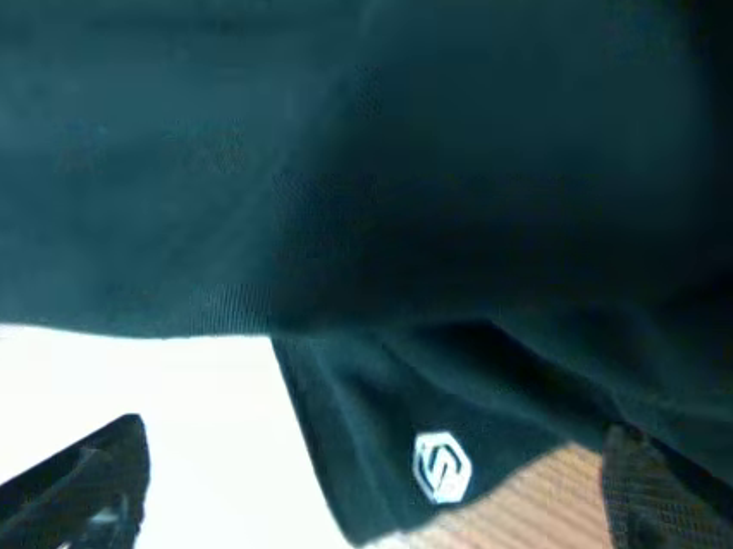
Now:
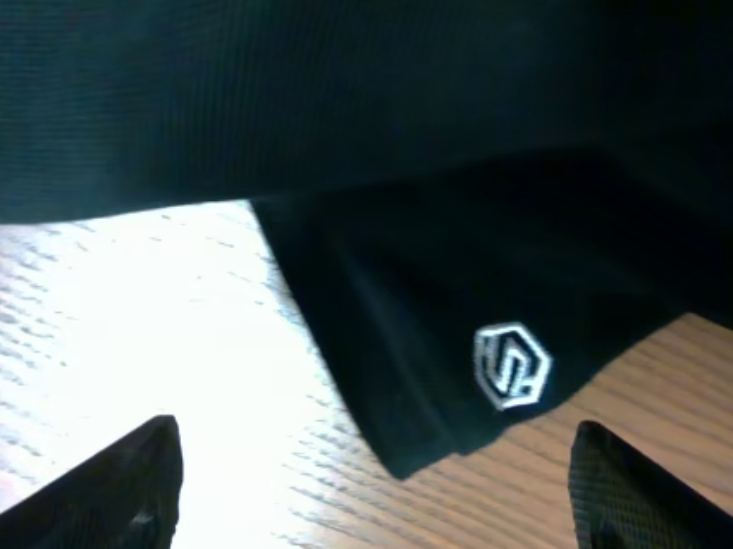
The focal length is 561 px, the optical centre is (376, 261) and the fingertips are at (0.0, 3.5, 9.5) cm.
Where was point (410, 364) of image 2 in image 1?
[367, 455]
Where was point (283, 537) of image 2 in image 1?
out of view
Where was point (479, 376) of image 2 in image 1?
[416, 471]
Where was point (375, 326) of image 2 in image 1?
[343, 426]
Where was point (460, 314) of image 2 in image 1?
[405, 424]
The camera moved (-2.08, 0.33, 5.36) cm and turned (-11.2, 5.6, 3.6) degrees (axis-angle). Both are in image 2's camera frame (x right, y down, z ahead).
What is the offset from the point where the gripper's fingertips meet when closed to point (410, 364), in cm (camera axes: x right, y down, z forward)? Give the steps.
Match in image 1: (367, 455)
Lens distortion: small
Corrected for the turn = (367, 455) rotated by (11.2, -5.6, -3.6) degrees = (322, 341)
Shift in x = 322 - 410 = -88 px
Pixels from centre = 322 - 376 = -54 px
Depth = (focal length · move right - pixels from centre · move ahead) / shift = (561 · (-2.08) - (-54) · 5.36) / (-88) = (-1166.88 - (-289.44)) / (-88) = -877.44 / (-88) = 10.0 cm
Right of the camera = (x - centre x) · depth / focal length = (410 - 376) · 10.0 / 561 = 0.6 cm
Down from the camera = (y - centre y) · depth / focal length = (364 - 261) · 10.0 / 561 = 1.8 cm
From the fingertips = (right, down, depth) - fingertips = (0.6, 1.8, 10.0) - (0.0, 3.5, 9.5) = (0.6, -1.7, 0.5) cm
Between the fingers? maybe
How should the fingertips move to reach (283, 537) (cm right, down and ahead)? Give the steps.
Match in image 1: out of view, so can't triangulate
Depth ≈ 14.4 cm
Right of the camera = (x - centre x) · depth / focal length = (283 - 376) · 14.4 / 561 = -2.4 cm
Down from the camera = (y - centre y) · depth / focal length = (537 - 261) · 14.4 / 561 = 7.1 cm
From the fingertips = (right, down, depth) - fingertips = (-2.4, 7.1, 14.4) - (0.0, 3.5, 9.5) = (-2.4, 3.6, 4.9) cm
Between the fingers? no
